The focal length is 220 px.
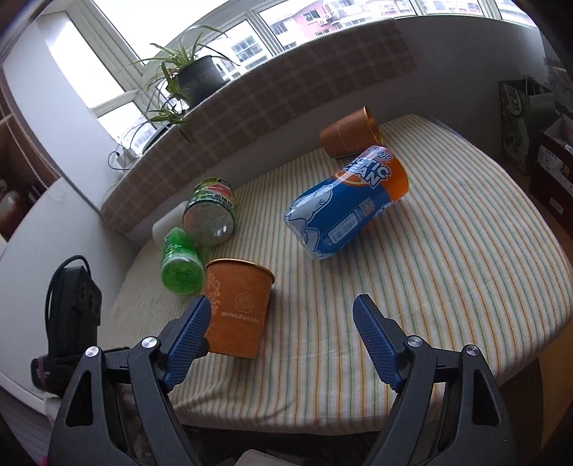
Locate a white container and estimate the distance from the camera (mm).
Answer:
(166, 226), 372 mm

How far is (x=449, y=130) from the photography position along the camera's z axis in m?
0.234

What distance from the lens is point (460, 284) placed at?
13.2 cm

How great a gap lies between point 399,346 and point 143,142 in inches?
46.83

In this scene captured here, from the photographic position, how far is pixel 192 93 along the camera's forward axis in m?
0.430

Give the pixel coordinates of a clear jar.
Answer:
(211, 215)

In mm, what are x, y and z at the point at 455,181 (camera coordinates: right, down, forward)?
(195, -64, 186)

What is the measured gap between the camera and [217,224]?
0.321 m

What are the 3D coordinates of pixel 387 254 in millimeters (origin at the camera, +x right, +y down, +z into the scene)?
(97, 14, 188)

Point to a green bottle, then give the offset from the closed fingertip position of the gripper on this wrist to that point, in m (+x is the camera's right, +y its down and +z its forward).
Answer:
[179,261], offset (-0.138, -0.006, 0.141)

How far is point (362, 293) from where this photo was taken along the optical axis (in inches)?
7.05

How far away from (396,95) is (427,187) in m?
0.267

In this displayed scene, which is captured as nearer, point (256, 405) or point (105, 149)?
point (256, 405)

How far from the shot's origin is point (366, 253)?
20.1 cm

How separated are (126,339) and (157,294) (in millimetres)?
127

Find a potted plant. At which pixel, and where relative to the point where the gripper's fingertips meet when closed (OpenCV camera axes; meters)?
(197,71), offset (-0.212, -0.449, 0.270)

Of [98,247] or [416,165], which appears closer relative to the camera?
[416,165]

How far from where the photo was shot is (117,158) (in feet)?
1.980

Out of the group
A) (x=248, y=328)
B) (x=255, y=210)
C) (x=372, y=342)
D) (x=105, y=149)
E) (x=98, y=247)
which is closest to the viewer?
(x=372, y=342)

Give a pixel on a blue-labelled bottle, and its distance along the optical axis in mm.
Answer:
[343, 211], 185 mm

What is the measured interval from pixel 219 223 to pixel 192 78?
40.1 cm

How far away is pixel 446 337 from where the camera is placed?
11.6 cm
